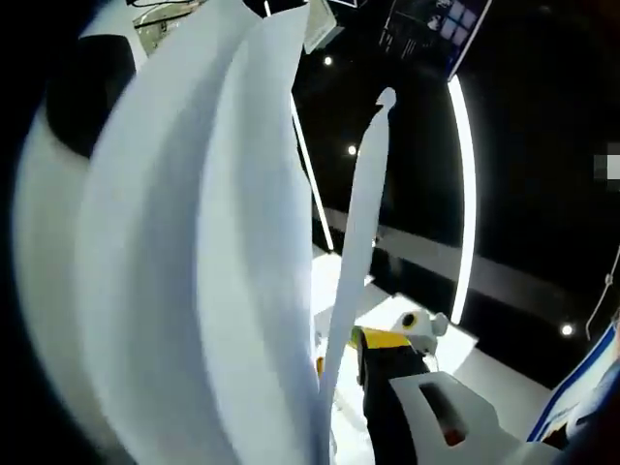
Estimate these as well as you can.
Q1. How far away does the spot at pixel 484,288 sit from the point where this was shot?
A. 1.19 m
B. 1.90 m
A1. B.

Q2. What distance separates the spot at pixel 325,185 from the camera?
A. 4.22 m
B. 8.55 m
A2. A.

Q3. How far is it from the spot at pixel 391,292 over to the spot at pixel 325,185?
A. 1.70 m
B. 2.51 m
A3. B.

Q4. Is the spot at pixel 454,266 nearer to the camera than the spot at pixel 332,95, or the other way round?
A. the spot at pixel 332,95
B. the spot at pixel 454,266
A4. B.

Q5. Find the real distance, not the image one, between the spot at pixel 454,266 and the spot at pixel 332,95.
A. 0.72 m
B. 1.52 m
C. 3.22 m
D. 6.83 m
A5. C.

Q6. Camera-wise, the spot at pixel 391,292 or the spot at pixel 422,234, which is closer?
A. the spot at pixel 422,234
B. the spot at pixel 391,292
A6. A.

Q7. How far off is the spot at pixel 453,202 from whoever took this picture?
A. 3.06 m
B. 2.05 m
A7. B.

